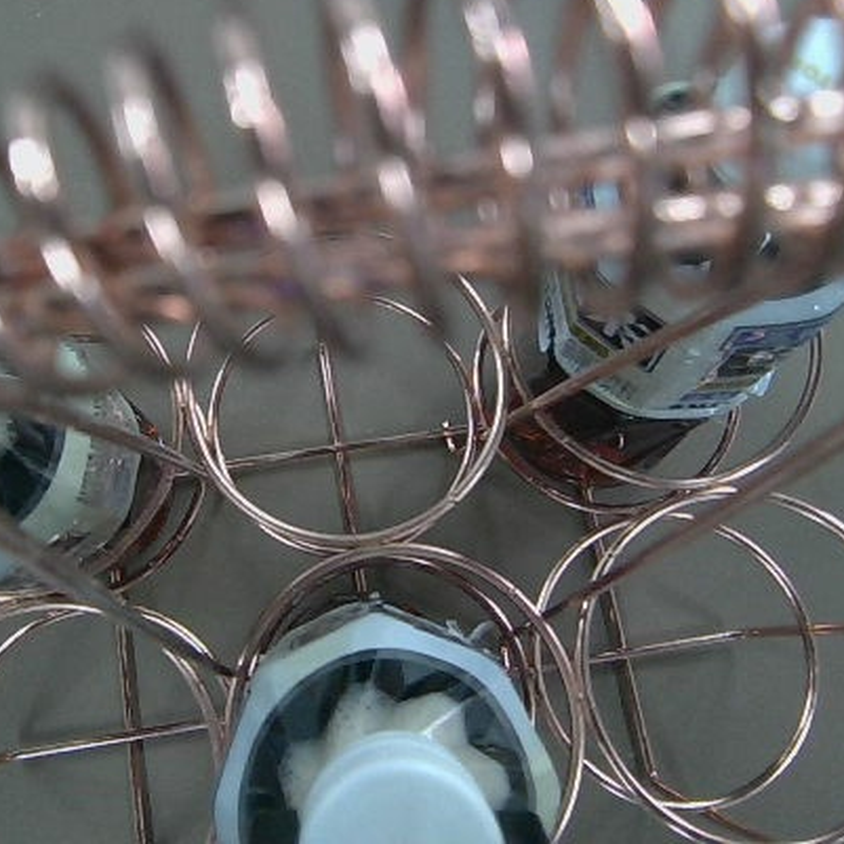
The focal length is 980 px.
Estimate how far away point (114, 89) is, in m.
0.408
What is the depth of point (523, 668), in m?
0.338
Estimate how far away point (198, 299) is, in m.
0.077
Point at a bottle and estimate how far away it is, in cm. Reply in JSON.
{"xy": [348, 775], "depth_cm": 14.6}
